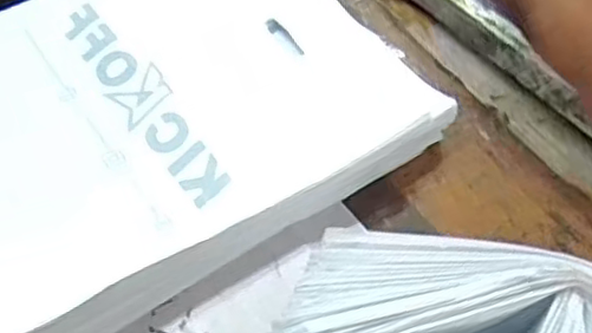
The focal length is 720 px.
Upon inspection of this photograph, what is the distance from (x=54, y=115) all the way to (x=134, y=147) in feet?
0.32

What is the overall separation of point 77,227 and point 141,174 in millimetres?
81

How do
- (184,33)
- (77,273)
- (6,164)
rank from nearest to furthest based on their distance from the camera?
(77,273), (6,164), (184,33)

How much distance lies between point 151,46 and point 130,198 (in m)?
0.20

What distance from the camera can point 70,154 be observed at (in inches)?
27.15

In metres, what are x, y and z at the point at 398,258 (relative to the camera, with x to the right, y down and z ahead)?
(0.041, 0.038, 0.296)

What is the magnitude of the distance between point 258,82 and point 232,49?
0.182ft

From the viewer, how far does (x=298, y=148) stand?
722 millimetres

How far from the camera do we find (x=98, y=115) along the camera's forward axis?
0.72 m

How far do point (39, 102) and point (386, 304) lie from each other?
0.55 metres

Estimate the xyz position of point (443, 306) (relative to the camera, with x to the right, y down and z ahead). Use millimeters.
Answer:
(57, 55, 285)

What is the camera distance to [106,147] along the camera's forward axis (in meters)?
0.69

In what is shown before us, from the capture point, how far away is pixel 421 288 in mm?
289

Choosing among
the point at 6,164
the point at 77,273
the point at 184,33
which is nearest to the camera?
the point at 77,273

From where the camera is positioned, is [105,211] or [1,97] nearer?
[105,211]

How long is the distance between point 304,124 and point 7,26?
340 millimetres

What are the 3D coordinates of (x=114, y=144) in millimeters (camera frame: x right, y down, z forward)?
(-180, -21, 695)

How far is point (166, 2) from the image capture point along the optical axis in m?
0.83

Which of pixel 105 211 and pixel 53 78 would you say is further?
pixel 53 78

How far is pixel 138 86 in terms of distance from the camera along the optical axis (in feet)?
2.40

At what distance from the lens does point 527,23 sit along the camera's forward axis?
0.20 metres

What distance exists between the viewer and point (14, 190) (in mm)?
654

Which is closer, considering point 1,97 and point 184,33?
point 1,97
